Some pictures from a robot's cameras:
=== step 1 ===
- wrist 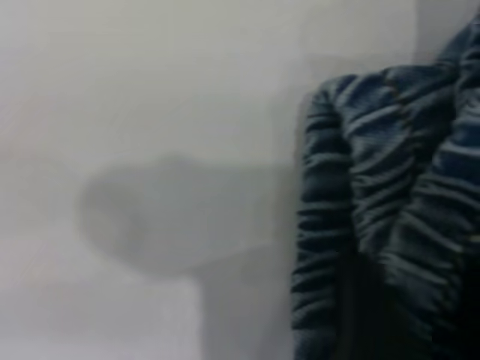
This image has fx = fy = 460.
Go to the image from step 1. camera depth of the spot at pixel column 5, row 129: 0.148m
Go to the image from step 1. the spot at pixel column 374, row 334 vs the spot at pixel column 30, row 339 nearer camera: The spot at pixel column 374, row 334
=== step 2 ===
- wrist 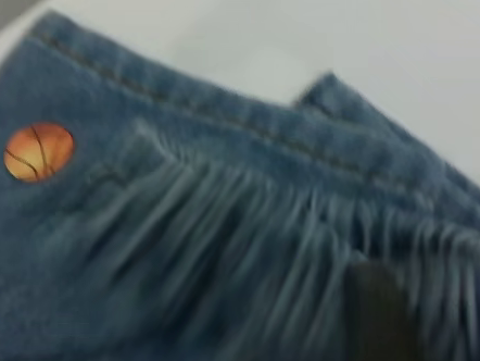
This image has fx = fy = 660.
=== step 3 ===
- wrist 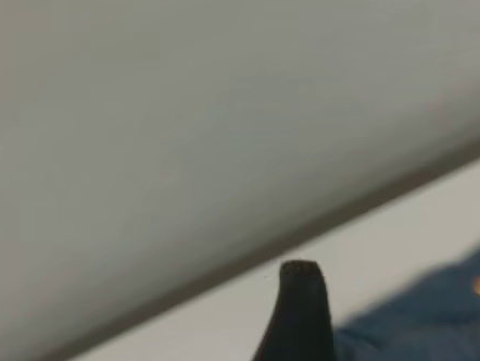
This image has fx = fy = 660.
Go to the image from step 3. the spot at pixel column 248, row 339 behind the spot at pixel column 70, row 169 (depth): 0.099m
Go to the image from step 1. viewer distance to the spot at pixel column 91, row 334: 0.146m
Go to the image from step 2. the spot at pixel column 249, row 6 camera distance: 0.320m
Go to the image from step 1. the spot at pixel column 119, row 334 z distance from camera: 0.146m
